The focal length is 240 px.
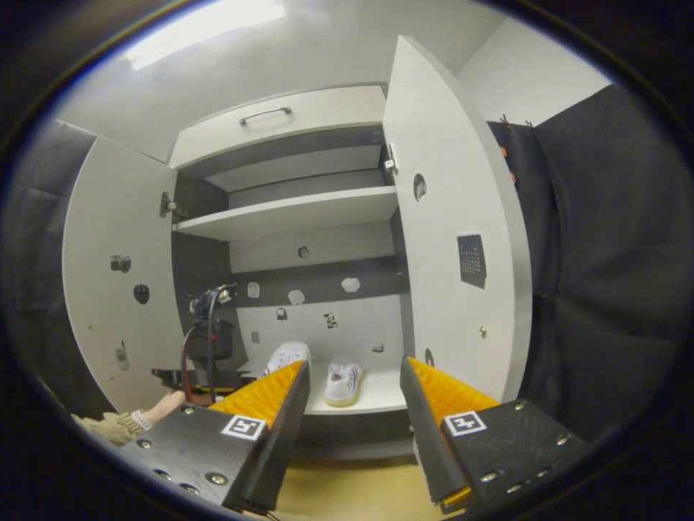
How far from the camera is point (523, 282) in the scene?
10.0 centimetres

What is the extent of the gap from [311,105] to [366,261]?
473mm

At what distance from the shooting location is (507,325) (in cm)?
10.7

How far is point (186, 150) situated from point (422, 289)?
57.9 cm

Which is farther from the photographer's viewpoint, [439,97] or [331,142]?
[331,142]

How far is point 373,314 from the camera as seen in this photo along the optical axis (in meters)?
0.636

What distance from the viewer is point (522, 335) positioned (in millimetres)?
98

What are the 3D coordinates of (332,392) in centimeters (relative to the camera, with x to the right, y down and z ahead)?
(-3.2, 30.1, 39.8)

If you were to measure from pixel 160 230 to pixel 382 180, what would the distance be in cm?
58.1

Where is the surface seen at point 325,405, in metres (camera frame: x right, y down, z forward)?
(-0.047, 0.342, 0.395)

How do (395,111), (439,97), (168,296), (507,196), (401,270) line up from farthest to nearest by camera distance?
(401,270) > (168,296) > (395,111) > (439,97) > (507,196)

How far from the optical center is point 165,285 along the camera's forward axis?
0.356 m

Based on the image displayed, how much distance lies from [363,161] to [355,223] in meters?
0.200

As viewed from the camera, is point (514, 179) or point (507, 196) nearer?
point (507, 196)

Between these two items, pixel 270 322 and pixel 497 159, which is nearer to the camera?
pixel 497 159

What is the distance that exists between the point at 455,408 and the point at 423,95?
0.874 feet

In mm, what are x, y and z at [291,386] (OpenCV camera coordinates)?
(-31, 77, 107)

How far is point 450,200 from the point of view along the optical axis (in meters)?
0.172

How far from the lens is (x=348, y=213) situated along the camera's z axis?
520mm

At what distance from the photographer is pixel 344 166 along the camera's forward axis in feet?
1.925

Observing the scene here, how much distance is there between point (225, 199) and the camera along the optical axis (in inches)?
25.22

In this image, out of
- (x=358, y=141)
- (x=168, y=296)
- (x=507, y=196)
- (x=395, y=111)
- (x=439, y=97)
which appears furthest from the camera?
(x=358, y=141)

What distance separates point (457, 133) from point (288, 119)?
1.238 feet
